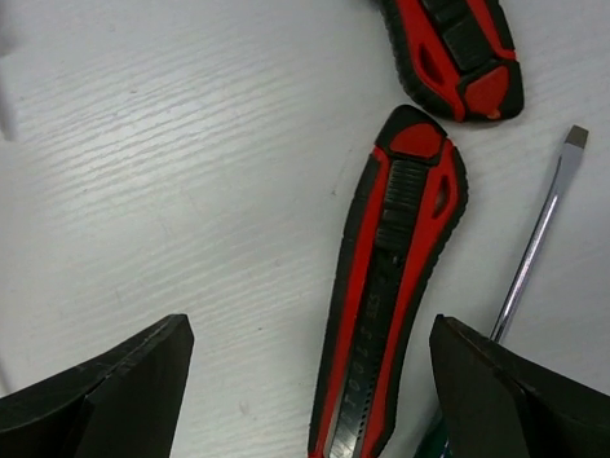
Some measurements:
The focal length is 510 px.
the red-black cutter at (384, 324) distance from viewpoint (inches): 7.3
point (288, 391) camera distance (inches): 8.2
point (353, 221) camera range (inches): 7.3
point (411, 106) range from camera (inches): 7.3
point (67, 4) depth value (inches): 8.2
point (256, 267) depth estimate (inches): 8.1
